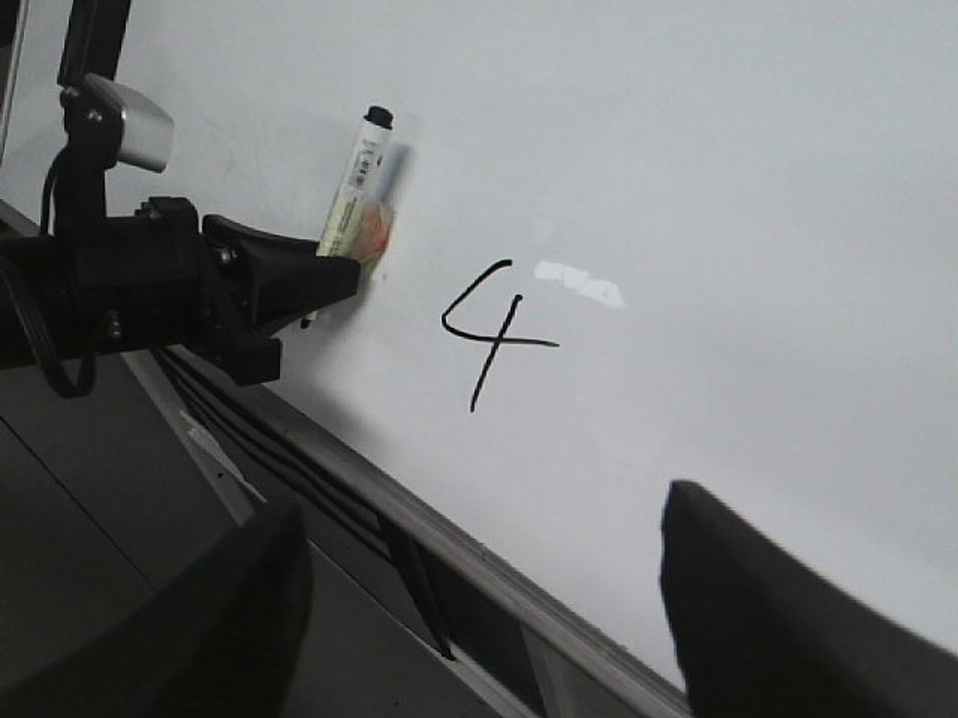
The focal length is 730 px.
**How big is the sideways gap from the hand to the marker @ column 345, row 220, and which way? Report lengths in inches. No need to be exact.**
left: 3

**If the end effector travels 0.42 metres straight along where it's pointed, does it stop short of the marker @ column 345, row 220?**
no

